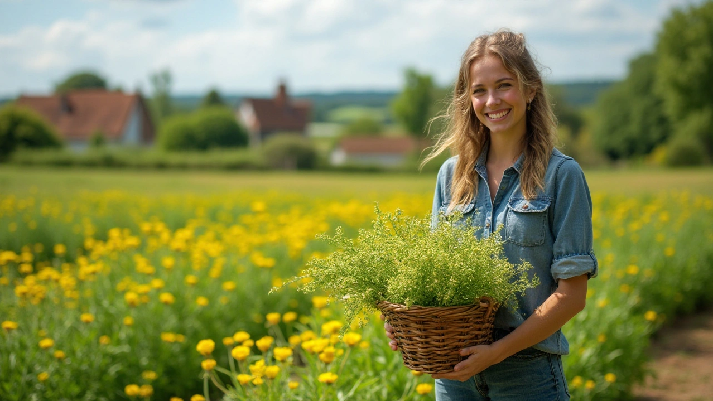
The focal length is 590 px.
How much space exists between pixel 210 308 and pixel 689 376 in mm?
4029

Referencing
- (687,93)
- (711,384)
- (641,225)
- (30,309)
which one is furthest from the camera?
(687,93)

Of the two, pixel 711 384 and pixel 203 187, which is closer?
pixel 711 384

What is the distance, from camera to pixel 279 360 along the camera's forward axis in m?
2.43

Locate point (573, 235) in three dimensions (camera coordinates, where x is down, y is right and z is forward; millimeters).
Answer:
(108, 666, 1822)

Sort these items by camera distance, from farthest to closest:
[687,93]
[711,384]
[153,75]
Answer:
[153,75] → [687,93] → [711,384]

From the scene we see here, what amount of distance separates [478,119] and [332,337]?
45.5 inches

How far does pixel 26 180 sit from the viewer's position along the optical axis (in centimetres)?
1559

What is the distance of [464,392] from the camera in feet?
6.78

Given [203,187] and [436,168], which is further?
[436,168]

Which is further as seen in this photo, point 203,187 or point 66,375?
point 203,187

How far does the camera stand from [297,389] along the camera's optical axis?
286 centimetres

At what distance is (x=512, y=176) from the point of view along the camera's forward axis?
2064 mm

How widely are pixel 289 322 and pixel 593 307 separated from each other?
2.52 metres

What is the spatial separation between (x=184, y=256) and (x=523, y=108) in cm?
443

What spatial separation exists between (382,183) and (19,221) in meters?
15.2

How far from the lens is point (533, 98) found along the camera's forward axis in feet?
6.81

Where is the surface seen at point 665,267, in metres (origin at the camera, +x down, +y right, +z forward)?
(0.74, 3.37, 6.46)

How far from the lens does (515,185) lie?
203cm

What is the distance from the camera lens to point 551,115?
2061 millimetres

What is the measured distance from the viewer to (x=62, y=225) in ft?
25.4

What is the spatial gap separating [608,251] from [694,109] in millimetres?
30956

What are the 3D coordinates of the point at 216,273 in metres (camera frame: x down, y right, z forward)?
(0.56, -1.09, 4.59)
